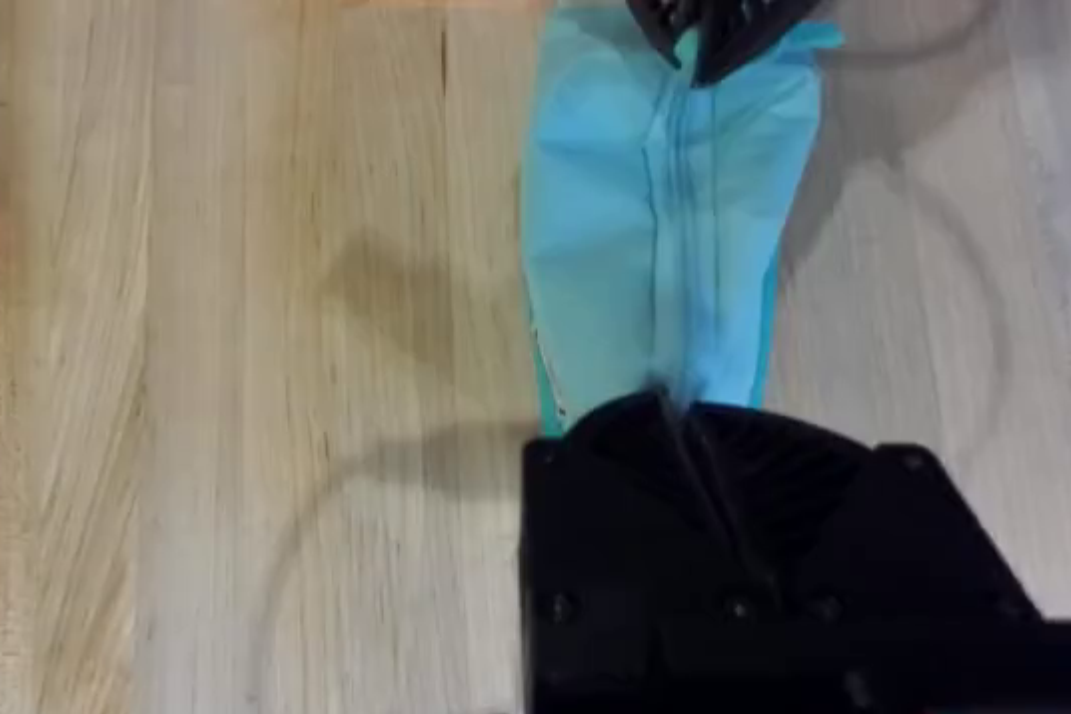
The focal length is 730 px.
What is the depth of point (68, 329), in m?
0.33
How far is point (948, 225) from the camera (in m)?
0.28
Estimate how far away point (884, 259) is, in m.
0.28
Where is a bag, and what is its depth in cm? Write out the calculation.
Location: (662, 221)
Endpoints: (521, 204), (780, 240)
Apparent span = sqrt((780 - 521)**2 + (240 - 204)**2) = 261 px
True span ~ 7.9 cm
Distance = focal length * true span / apparent span = 730 * 7.9 / 261 = 22.1 cm
